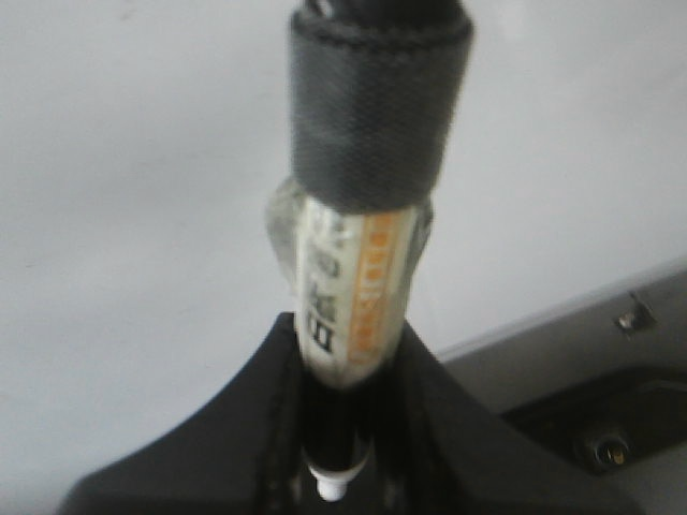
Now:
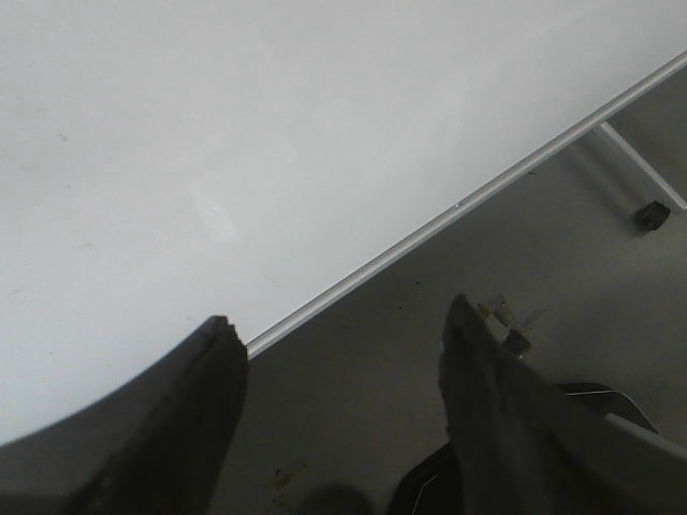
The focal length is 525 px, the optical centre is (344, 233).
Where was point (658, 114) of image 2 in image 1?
out of view
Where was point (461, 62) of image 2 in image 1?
out of view
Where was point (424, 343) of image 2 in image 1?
hidden
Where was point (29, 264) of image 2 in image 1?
[220, 288]
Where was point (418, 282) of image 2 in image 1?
hidden
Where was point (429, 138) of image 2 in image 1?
out of view
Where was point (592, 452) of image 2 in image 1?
on the gripper
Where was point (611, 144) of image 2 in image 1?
out of view
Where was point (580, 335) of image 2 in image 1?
out of view
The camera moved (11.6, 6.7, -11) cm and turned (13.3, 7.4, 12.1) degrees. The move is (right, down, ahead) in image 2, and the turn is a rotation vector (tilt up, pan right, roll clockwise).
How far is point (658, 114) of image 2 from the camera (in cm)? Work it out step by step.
In image 1: out of view, so can't triangulate
Depth ≈ 128.5 cm
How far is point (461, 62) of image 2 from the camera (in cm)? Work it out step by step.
In image 1: out of view, so can't triangulate
Depth ≈ 39.0 cm
